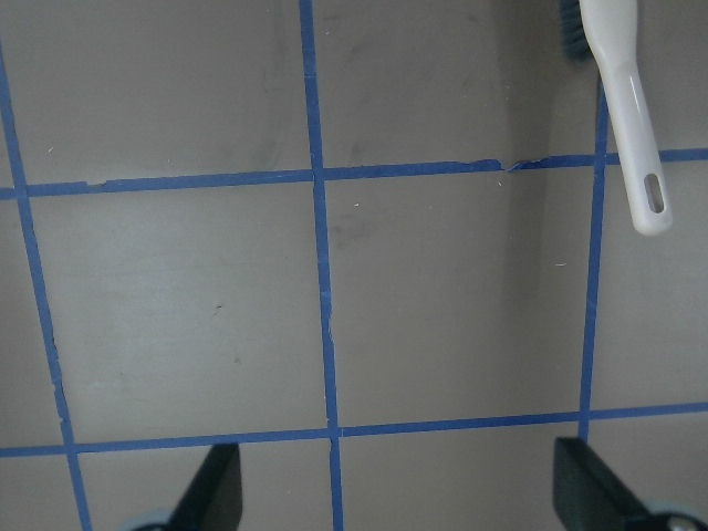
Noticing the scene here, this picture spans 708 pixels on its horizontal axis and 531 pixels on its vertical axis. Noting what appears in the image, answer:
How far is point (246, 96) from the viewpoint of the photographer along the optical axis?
16.07 inches

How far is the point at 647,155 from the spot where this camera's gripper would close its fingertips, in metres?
0.298

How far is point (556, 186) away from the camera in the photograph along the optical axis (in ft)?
1.420

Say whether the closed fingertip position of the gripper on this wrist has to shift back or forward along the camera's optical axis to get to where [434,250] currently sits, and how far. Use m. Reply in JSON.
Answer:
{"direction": "forward", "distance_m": 0.282}

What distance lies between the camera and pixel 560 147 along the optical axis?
42.5 cm

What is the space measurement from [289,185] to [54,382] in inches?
10.97

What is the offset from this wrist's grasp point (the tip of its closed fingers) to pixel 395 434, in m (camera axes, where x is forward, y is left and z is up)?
(0.324, -0.025, -0.100)

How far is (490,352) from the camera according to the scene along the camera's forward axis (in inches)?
18.40

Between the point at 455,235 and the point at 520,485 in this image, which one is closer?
the point at 455,235

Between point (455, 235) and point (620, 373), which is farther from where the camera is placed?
point (620, 373)

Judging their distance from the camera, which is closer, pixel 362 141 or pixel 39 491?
pixel 362 141

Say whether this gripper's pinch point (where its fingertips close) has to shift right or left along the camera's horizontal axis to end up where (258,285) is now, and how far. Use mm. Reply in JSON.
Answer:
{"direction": "left", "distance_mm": 97}

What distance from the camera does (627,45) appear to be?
13.90 inches

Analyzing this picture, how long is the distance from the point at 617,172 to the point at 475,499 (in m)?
0.334

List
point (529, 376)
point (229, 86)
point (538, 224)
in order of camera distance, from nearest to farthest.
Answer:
point (229, 86), point (538, 224), point (529, 376)

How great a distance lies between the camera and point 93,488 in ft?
1.605

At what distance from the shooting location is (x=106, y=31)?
394mm

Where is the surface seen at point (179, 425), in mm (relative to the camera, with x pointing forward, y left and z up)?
(476, 163, -147)

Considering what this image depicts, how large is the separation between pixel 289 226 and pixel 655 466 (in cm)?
42.5

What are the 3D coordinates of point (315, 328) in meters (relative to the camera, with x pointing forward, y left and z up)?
(0.457, 0.035, -0.054)

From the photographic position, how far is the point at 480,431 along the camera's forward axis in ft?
1.597

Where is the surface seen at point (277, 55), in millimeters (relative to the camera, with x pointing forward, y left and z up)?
(401, 61, 165)

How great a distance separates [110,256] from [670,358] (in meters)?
0.511

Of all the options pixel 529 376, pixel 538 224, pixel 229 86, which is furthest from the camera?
pixel 529 376

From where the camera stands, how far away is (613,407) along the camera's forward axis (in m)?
0.485

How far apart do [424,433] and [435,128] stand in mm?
278

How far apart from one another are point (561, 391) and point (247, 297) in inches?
11.88
